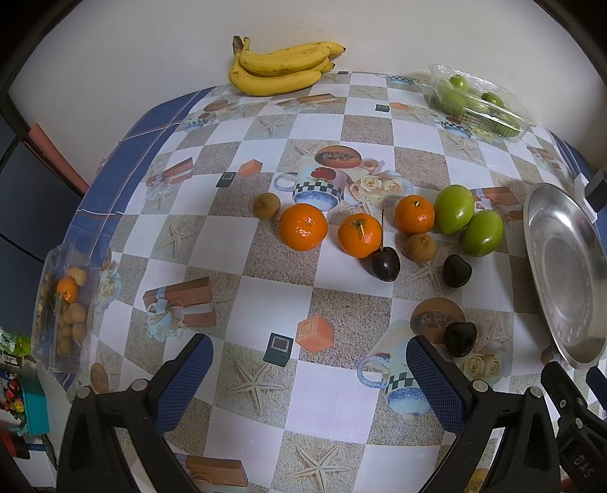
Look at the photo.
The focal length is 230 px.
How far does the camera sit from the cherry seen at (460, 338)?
Around 14.4cm.

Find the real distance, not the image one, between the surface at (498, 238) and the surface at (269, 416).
Around 25.1cm.

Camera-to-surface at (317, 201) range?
Around 22.8cm.

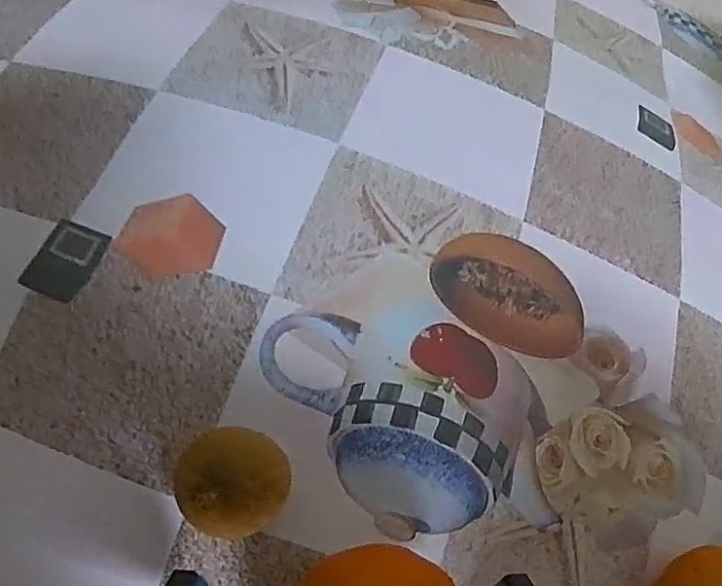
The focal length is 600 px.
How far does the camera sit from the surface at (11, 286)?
Around 15.4cm.

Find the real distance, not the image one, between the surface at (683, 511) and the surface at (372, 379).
Around 11.1cm.

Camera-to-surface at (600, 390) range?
Around 17.7cm.

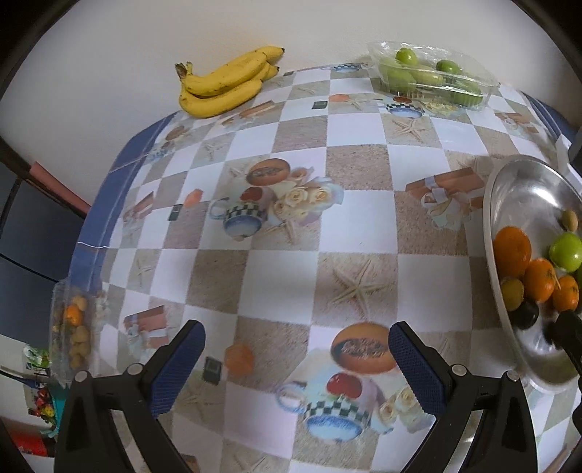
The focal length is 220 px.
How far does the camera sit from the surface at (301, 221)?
Around 20.5cm.

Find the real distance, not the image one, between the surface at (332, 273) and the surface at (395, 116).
Around 21.4cm.

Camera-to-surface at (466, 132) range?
Around 18.4cm.

